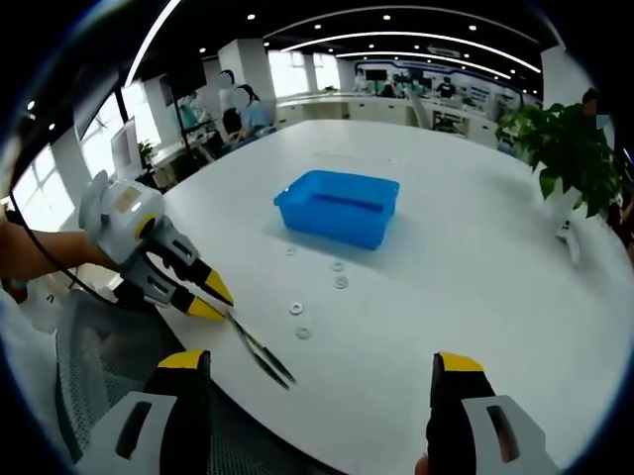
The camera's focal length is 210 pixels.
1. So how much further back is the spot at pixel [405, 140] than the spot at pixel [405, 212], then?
31.0cm
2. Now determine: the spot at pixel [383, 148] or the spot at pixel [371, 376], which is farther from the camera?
The spot at pixel [383, 148]
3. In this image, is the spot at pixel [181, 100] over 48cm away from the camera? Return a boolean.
True
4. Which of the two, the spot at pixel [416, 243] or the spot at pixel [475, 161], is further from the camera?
The spot at pixel [475, 161]
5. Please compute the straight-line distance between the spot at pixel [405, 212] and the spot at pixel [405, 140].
49.5cm
